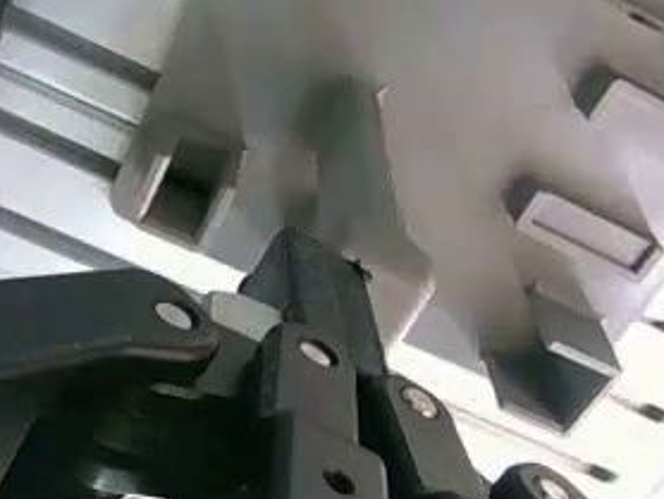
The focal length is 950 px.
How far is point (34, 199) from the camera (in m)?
0.384
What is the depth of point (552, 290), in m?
0.385
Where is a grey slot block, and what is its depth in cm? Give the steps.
Pixel: (545, 383)
Endpoints: (516, 414), (588, 316)
Apparent size = √((588 - 516)² + (414 - 316)²) = 122 px
True size ≈ 5.0 cm
Distance from the camera = focal length × true size / apparent size = 950 × 5.0 / 122 = 38.9 cm
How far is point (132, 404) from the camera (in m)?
0.113
